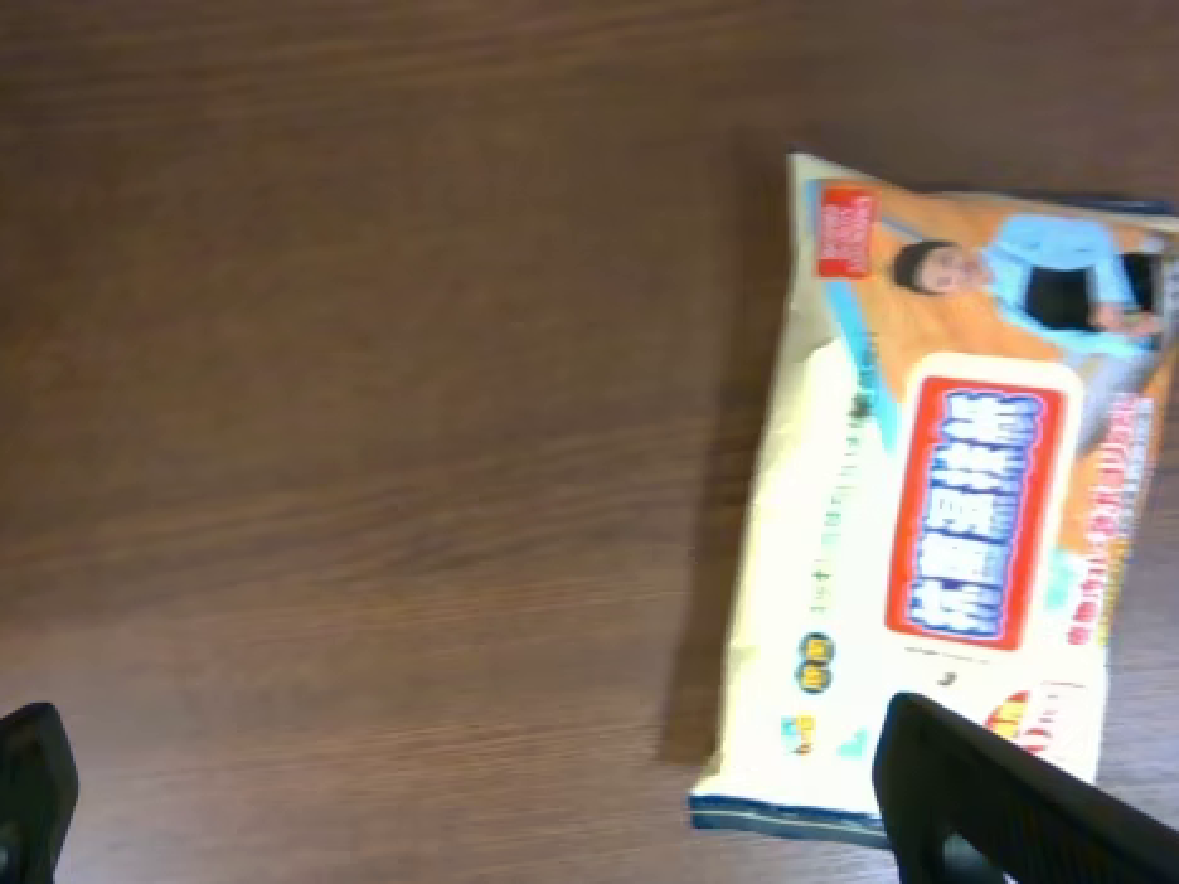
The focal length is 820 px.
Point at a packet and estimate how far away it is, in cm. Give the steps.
Pixel: (986, 306)
Opposite edges: (757, 489), (1126, 547)
Apparent size = √((1126 − 757)² + (547 − 489)²) = 374 px
Real size ≈ 11.5 cm
Distance from the camera = focal length × real size ÷ apparent size = 820 × 11.5 ÷ 374 = 25.2 cm
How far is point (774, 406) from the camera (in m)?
0.271
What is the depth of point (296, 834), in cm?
29.1
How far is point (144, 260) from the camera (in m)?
0.291
